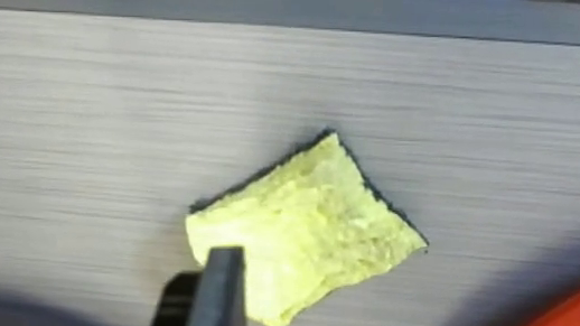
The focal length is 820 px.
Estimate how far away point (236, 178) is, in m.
0.285
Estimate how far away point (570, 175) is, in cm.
27.0
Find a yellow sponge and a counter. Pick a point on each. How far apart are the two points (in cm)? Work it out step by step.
Yellow sponge: at (315, 222), depth: about 27.2 cm
Counter: at (18, 118), depth: about 28.3 cm
Gap across the image: about 10.8 cm
Depth gap = 28.3 - 27.2 = 1.1 cm
Total distance = sqrt(gap across the image^2 + depth gap^2) = sqrt(10.8^2 + 1.1^2) = 10.9 cm
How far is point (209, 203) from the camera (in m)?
0.292
